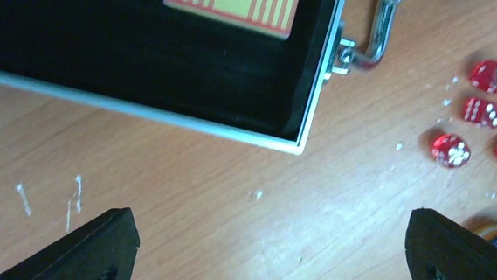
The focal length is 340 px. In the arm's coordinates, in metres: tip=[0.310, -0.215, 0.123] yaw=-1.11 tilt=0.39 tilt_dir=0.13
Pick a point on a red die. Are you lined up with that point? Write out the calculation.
Red die: at (450, 149)
Where the gripper would land: (247, 153)
Gap right in the image ≈ 0.119 m
Gap up in the image ≈ 0.002 m
Image right, in the arm's axes = (cos(yaw), sin(yaw)) = (cos(-1.11), sin(-1.11)) = (0.445, -0.896)
Image up, in the arm's axes = (-sin(yaw), cos(yaw)) = (0.896, 0.445)
Move = gap right × image right + gap up × image up = 0.119 × (0.445, -0.896) + 0.002 × (0.896, 0.445) = (0.055, -0.106) m
New position = tip + move = (0.310, -0.215) + (0.055, -0.106) = (0.365, -0.321) m
Length of the move = √(0.055² + (-0.106)²) = 0.119 m
Lined up (within 0.02 m)? 0.119 ≥ 0.02, so no
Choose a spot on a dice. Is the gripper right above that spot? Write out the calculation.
Dice: at (485, 113)
Where the gripper would land: (247, 153)
Gap right in the image ≈ 0.142 m
Gap up in the image ≈ 0.023 m
Image right, in the arm's axes = (cos(yaw), sin(yaw)) = (cos(-1.11), sin(-1.11)) = (0.445, -0.896)
Image up, in the arm's axes = (-sin(yaw), cos(yaw)) = (0.896, 0.445)
Move = gap right × image right + gap up × image up = 0.142 × (0.445, -0.896) + 0.023 × (0.896, 0.445) = (0.084, -0.117) m
New position = tip + move = (0.310, -0.215) + (0.084, -0.117) = (0.394, -0.332) m
Length of the move = √(0.084² + (-0.117)²) = 0.144 m
Lined up (within 0.02 m)? 0.144 ≥ 0.02, so no
